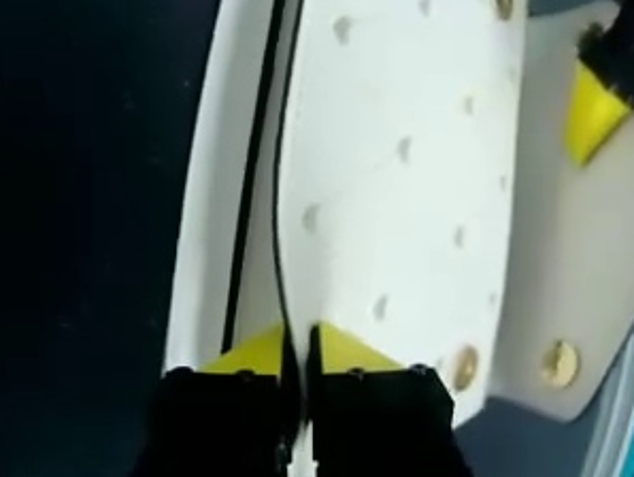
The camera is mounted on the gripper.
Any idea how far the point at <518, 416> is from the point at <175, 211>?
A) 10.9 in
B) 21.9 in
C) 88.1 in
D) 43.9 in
A
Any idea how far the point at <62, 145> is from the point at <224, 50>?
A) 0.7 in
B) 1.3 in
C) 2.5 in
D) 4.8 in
C
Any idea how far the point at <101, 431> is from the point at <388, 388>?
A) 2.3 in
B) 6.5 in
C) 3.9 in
C
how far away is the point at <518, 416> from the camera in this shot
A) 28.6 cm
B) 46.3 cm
A
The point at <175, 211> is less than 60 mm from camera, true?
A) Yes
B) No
B
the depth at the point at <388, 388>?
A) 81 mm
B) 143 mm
A
